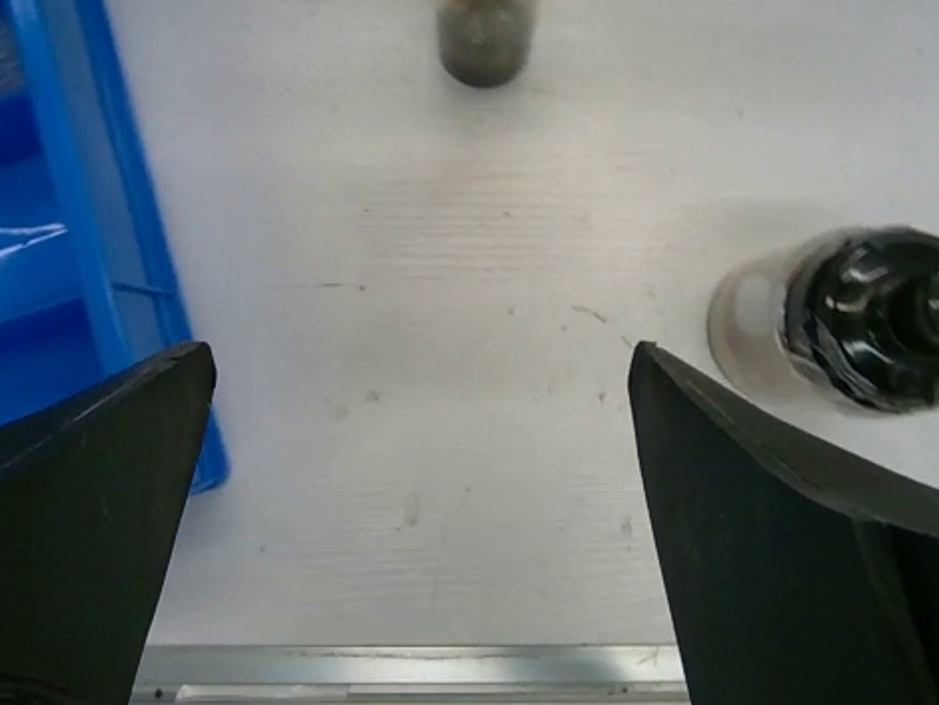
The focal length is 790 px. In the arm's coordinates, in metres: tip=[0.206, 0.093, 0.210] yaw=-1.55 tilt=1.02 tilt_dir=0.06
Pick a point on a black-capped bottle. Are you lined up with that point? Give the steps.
Black-capped bottle: at (872, 318)
Going straight down, the gripper lands at: (461, 376)
Offset right in the picture ≈ 0.125 m
Offset up in the picture ≈ 0.017 m
Picture right, in the arm's axes = (cos(yaw), sin(yaw)) = (cos(-1.55), sin(-1.55)) = (0.021, -1.000)
Picture up, in the arm's axes = (-sin(yaw), cos(yaw)) = (1.000, 0.021)
Move = offset right × picture right + offset up × picture up = 0.125 × (0.021, -1.000) + 0.017 × (1.000, 0.021) = (0.020, -0.125) m
Goal = tip + move = (0.206, 0.093) + (0.020, -0.125) = (0.226, -0.032) m
Length of the move = √(0.020² + (-0.125)²) = 0.127 m
Lined up (within 0.02 m)? 0.127 ≥ 0.02, so no
